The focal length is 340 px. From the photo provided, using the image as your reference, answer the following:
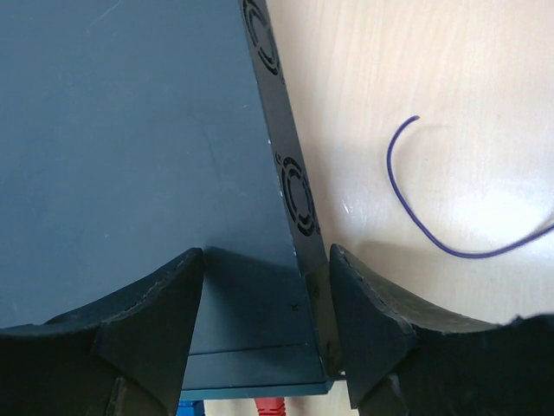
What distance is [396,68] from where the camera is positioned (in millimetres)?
158

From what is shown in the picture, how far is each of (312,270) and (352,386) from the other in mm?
46

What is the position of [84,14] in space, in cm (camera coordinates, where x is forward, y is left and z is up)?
(17.3, 9.9, 10.0)

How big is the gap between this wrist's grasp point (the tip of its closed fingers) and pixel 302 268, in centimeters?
2.3

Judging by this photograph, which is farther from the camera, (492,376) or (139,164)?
(139,164)

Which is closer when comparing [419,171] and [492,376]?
[492,376]

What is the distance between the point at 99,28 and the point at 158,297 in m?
0.148

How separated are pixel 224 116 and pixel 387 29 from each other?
3.49 inches

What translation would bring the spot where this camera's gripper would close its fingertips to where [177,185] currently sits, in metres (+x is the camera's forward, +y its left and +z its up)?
(0.003, 0.040, 0.030)

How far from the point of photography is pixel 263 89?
13.8 centimetres

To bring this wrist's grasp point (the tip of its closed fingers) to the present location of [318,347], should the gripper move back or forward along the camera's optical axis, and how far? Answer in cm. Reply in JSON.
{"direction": "back", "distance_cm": 2.1}

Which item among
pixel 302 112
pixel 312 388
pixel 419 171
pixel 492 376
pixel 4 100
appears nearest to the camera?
pixel 492 376

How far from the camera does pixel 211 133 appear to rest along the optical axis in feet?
0.472

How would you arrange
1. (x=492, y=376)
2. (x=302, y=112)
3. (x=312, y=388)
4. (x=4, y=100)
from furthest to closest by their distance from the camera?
1. (x=4, y=100)
2. (x=302, y=112)
3. (x=312, y=388)
4. (x=492, y=376)

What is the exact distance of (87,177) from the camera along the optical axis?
175mm

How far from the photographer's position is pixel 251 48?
137 millimetres

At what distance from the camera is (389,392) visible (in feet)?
0.235

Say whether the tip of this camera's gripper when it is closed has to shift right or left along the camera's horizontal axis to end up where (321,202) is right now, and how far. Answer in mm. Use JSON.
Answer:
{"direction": "right", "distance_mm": 27}

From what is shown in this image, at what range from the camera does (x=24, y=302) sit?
0.650 ft

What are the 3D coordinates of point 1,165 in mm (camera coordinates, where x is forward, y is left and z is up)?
(203, 167, 27)

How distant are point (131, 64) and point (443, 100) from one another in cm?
14.4

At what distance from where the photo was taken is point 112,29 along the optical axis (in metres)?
0.165

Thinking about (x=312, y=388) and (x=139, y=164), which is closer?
(x=312, y=388)

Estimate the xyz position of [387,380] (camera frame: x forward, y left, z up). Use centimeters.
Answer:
(7.2, -2.3, -3.6)

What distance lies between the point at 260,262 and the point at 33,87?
0.544 feet

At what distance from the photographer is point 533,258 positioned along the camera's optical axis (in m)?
0.138

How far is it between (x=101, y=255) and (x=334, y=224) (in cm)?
11.9
